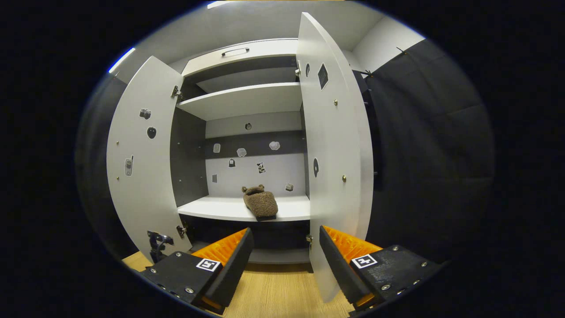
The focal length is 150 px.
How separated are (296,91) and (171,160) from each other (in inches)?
20.94

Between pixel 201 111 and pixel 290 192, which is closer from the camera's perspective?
pixel 201 111

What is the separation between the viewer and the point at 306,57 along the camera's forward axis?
21.9cm

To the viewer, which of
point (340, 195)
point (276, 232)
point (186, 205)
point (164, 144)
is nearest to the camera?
point (340, 195)

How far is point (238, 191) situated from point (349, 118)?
0.65 meters

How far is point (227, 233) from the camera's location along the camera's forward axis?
1.775 ft

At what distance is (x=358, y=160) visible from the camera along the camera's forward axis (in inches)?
4.18

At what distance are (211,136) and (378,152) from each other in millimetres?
1000

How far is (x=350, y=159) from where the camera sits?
0.399ft

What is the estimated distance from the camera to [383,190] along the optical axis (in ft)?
2.38

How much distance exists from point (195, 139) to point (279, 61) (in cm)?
52.9

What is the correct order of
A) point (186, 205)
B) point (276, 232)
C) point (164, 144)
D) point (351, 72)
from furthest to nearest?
point (276, 232)
point (186, 205)
point (164, 144)
point (351, 72)

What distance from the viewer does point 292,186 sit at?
0.67m

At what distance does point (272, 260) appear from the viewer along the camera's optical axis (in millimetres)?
371

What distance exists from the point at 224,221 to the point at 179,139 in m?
0.52

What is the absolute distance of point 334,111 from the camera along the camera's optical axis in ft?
0.48

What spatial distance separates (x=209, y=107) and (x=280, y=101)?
0.968ft

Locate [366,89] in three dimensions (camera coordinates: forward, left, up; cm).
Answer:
(78.8, -62.1, 61.8)

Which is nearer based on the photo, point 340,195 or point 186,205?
point 340,195

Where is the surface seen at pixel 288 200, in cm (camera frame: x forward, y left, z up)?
(55.3, -2.3, -17.3)

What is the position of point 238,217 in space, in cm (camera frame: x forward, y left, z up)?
(36.5, 12.9, -17.9)

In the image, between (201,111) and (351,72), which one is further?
(201,111)

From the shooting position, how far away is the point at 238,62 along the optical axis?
383 millimetres
